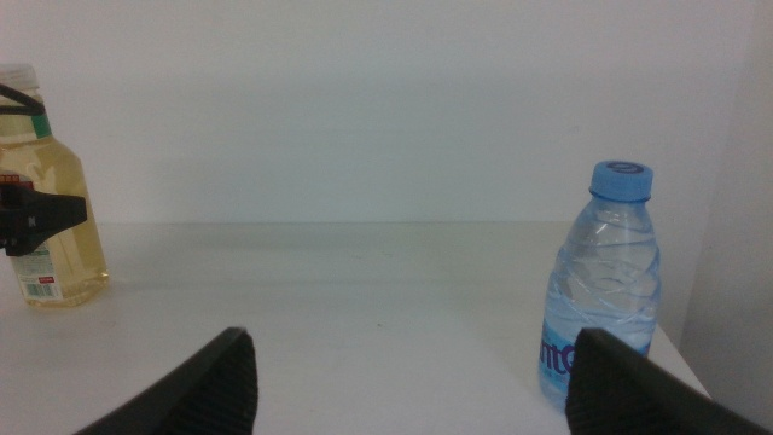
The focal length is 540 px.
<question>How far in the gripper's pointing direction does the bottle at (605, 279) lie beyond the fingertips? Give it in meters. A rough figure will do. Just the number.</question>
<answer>0.18</answer>
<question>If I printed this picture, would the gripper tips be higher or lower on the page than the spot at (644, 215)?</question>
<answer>lower</answer>
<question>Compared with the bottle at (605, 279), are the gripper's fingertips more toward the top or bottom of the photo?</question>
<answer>bottom</answer>
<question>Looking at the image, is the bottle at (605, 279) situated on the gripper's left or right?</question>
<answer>right</answer>
